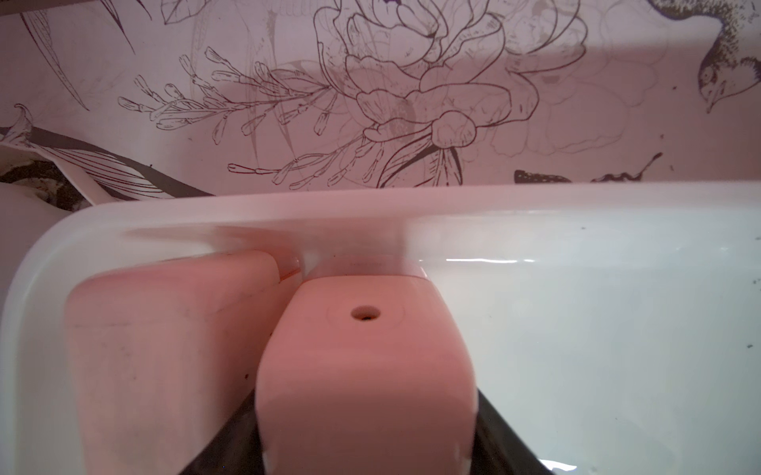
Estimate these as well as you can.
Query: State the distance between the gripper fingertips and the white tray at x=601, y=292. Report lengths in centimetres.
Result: 12 centimetres.
